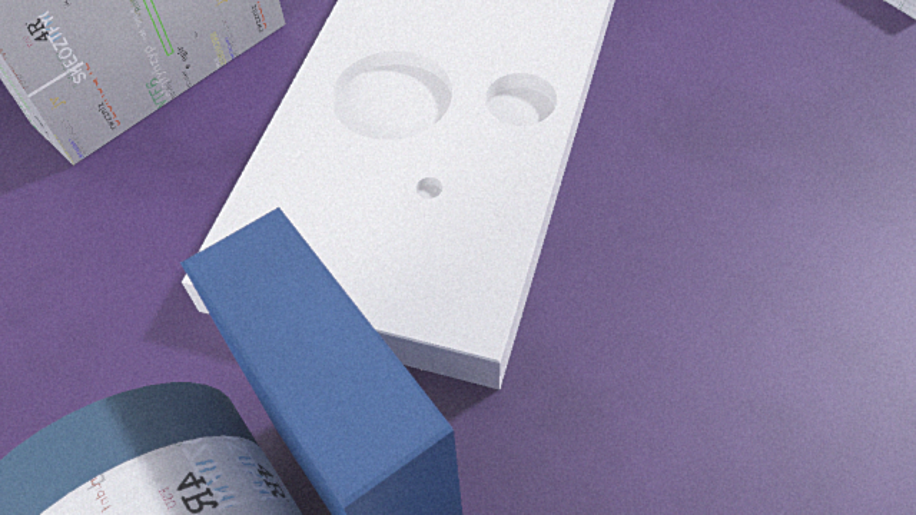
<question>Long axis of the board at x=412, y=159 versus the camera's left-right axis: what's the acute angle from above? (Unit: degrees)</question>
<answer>~73 degrees</answer>
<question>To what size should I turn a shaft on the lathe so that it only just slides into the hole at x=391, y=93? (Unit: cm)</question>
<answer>~3.8 cm</answer>
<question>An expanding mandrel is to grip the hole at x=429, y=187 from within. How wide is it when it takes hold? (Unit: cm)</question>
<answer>~0.8 cm</answer>
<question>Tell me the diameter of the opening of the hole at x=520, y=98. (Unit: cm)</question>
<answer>~2.2 cm</answer>
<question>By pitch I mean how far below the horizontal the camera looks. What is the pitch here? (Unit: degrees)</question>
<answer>~57 degrees</answer>
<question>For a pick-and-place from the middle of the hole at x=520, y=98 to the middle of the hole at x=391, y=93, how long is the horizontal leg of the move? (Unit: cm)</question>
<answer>~4.0 cm</answer>
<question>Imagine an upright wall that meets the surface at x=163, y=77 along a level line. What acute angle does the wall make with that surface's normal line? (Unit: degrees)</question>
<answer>~90 degrees</answer>
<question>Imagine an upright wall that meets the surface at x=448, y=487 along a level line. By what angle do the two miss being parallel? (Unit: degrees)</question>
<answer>~0 degrees</answer>
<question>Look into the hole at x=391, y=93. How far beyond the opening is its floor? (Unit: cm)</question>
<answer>~0.6 cm</answer>
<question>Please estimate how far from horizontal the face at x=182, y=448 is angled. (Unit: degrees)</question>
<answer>~37 degrees</answer>
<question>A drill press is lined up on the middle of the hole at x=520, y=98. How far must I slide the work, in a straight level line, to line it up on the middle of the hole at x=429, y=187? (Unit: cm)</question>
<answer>~4.4 cm</answer>
